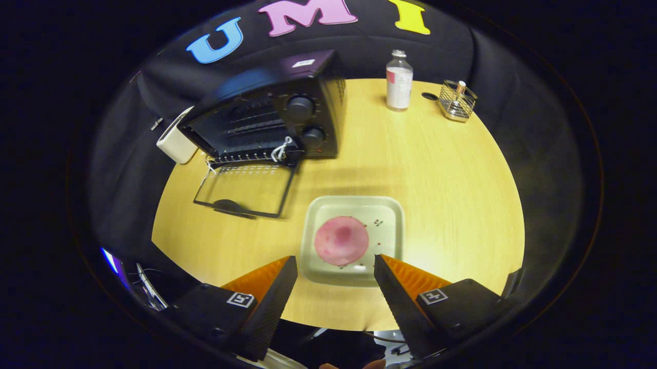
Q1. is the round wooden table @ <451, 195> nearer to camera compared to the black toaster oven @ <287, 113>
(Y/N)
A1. N.

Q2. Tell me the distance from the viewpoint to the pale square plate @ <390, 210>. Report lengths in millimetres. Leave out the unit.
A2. 266

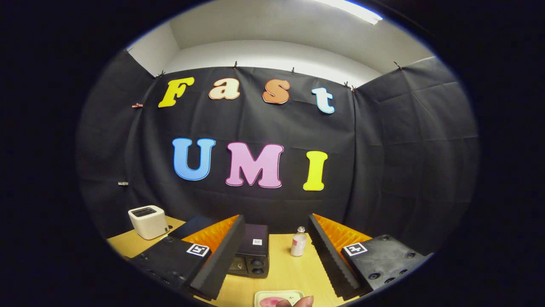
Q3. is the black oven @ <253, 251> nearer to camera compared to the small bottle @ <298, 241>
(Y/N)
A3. Y.

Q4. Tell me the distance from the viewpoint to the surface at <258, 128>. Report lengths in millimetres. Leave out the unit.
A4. 892

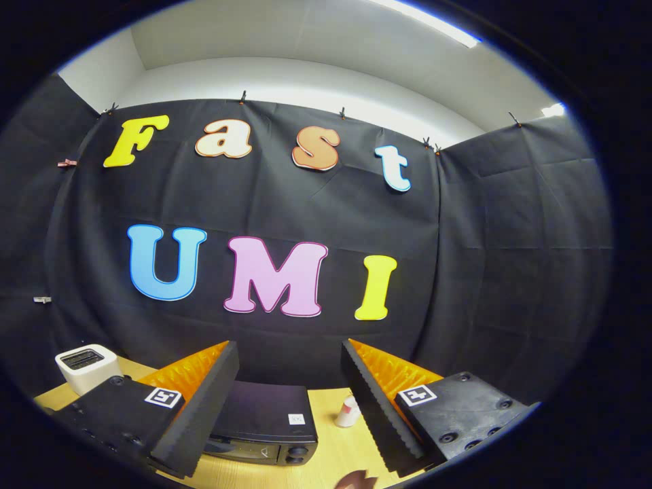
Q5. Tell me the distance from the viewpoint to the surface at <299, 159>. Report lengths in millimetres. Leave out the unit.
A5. 862

